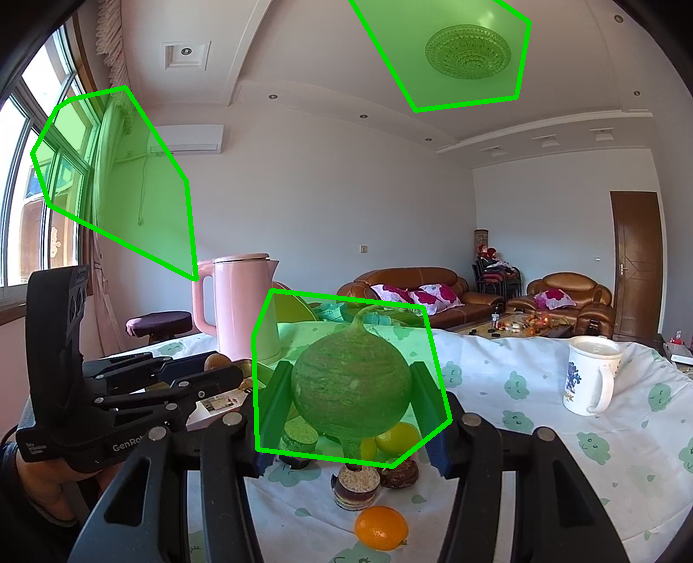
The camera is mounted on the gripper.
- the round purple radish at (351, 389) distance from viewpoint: 0.1 meters
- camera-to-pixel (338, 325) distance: 0.6 meters
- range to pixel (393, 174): 3.4 meters
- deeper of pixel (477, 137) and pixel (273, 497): pixel (477, 137)
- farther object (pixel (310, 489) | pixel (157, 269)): pixel (157, 269)
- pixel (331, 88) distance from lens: 2.2 meters
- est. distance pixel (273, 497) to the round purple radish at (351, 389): 0.2 meters
